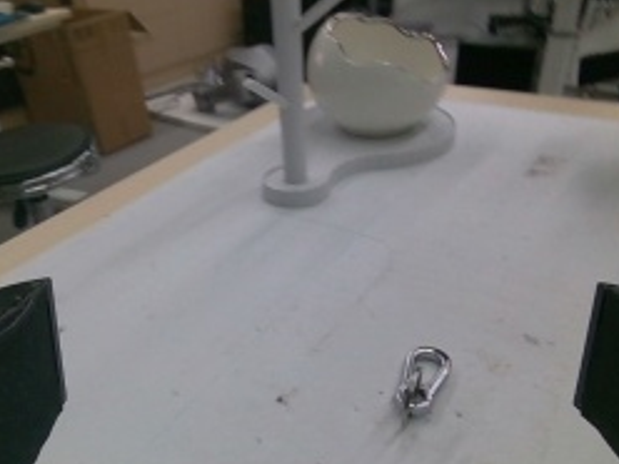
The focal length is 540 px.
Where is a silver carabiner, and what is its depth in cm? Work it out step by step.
Position in the image: (428, 365)
Endpoints: (402, 371), (437, 390)
Size in the image = sqrt((437 - 402)^2 + (390 - 371)^2) = 40 px
Real size: about 2.0 cm
Distance from the camera = focal length * real size / size in the image = 540 * 2.0 / 40 = 27.0 cm
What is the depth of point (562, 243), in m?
0.384
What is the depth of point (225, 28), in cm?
314.0
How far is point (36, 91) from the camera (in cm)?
213.3
